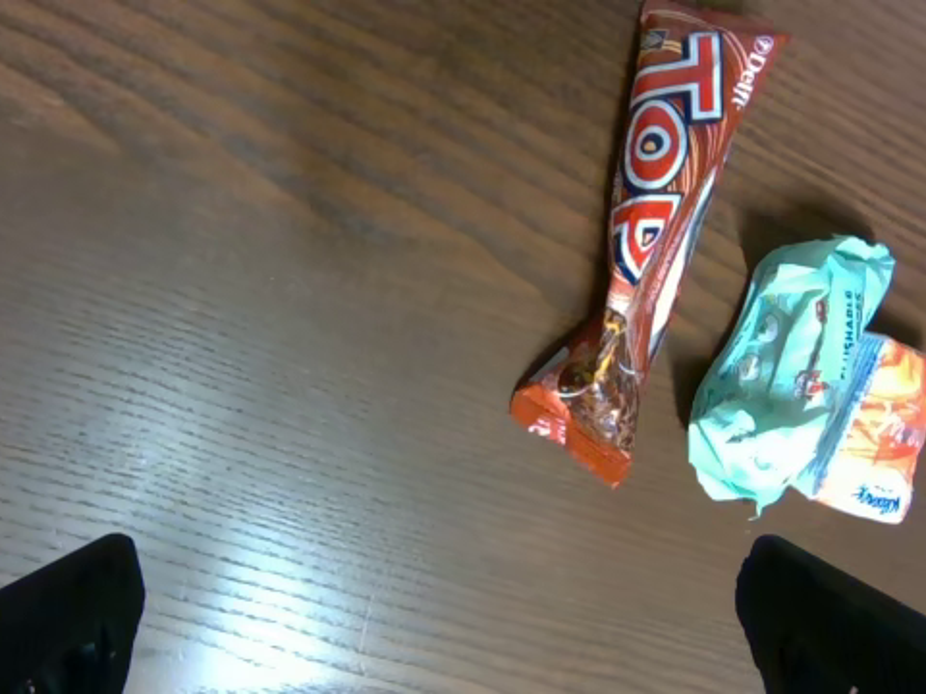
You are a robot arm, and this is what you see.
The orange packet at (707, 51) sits 8.0 inches from the gripper's fingertips.
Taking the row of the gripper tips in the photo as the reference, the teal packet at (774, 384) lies above it.
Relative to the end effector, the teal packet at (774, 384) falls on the right.
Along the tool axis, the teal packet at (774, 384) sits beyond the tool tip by 5.7 inches.
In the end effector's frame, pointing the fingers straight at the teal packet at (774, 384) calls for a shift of 5.2 inches right and 1.9 inches down.
